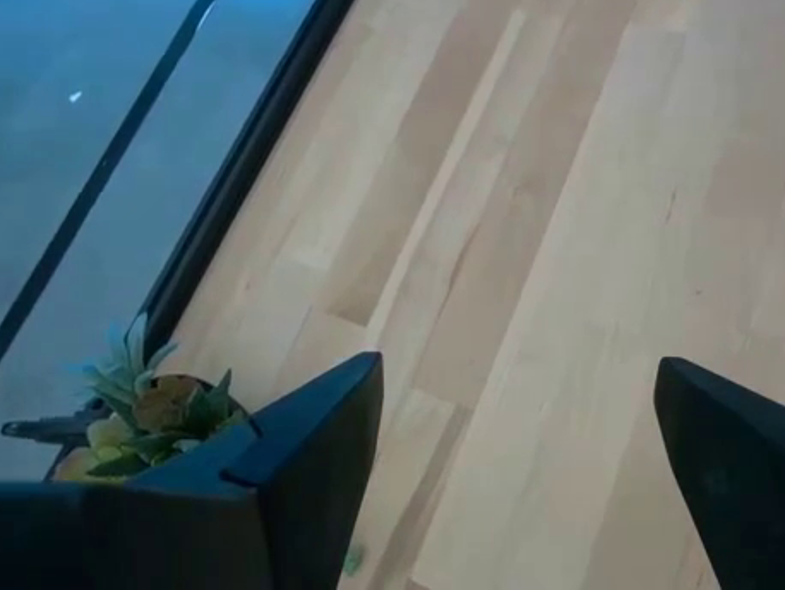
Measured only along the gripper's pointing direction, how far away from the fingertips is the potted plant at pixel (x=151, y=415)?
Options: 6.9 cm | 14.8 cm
14.8 cm
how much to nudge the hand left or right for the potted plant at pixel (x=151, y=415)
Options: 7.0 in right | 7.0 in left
7.0 in left
